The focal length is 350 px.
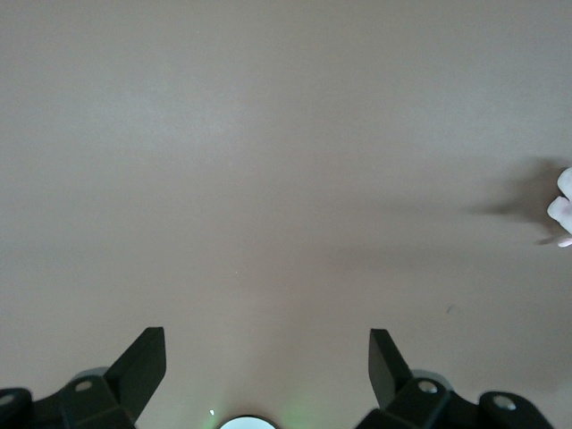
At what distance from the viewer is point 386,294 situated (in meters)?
0.66

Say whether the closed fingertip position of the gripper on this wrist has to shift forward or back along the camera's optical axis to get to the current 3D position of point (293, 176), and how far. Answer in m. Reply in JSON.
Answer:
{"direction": "forward", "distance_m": 0.456}

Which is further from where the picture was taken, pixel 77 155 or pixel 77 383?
pixel 77 155

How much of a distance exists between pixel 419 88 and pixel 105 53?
540 millimetres

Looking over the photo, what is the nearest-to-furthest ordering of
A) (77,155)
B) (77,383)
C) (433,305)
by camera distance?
(77,383) → (77,155) → (433,305)

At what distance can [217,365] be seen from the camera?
0.69 m

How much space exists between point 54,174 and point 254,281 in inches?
16.22

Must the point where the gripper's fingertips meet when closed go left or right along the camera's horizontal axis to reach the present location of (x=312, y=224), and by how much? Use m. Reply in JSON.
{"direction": "right", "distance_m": 0.053}

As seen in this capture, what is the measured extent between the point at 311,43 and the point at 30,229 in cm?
61.0

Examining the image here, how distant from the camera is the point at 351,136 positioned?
607 mm

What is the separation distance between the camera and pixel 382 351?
129 millimetres

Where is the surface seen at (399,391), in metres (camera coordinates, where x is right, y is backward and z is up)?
(0.036, -0.111, -0.056)

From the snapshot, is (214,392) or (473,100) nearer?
(473,100)

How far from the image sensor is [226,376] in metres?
0.69

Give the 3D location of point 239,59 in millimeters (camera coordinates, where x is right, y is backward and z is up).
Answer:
(-83, -585, 270)

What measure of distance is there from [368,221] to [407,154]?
0.14 metres

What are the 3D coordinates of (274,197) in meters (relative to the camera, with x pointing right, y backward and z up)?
(-0.025, -0.628, 0.037)

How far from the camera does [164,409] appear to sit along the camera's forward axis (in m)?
0.71

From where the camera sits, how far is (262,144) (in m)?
0.61

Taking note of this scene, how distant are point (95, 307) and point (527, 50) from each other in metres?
0.91

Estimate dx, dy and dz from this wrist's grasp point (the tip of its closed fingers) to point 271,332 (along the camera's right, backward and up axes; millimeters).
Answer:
(-24, -511, -161)

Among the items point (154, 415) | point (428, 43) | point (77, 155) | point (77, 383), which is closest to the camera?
point (77, 383)

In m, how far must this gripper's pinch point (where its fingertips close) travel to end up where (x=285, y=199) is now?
0.47

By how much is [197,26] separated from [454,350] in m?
0.76

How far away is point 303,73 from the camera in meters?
0.59

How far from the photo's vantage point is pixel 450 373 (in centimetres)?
68.7

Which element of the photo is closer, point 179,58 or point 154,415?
point 179,58
